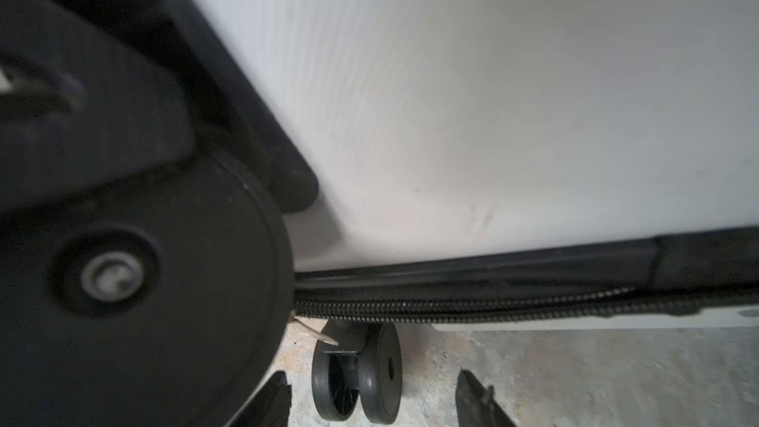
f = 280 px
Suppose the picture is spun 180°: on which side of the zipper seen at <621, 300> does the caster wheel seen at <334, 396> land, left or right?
Right.

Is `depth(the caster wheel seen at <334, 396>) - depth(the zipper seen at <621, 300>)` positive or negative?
Positive.

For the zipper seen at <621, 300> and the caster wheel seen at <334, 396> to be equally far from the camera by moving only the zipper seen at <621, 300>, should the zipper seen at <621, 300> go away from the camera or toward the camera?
Away from the camera.

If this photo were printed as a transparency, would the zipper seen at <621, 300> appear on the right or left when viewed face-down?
Left.

